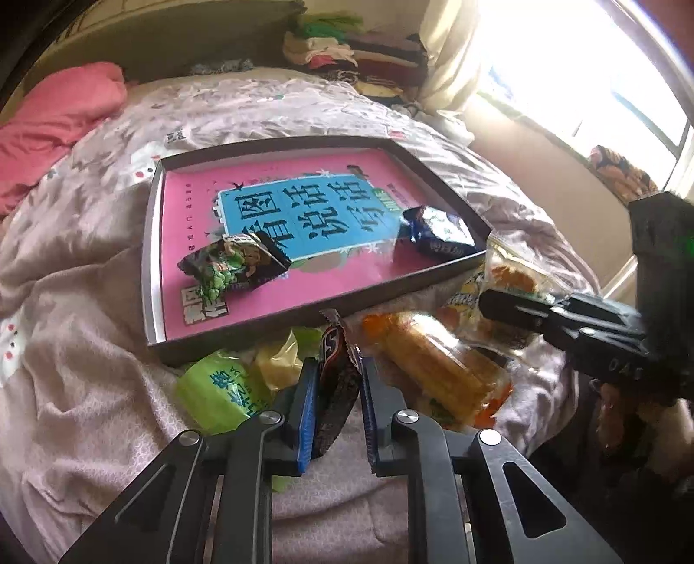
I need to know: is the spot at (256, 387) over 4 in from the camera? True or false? True.
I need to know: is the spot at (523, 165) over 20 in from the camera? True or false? True.
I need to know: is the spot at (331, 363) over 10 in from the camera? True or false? False.
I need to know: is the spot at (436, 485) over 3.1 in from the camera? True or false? False.
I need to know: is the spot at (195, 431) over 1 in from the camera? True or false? True.
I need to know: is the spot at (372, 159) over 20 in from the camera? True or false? False.
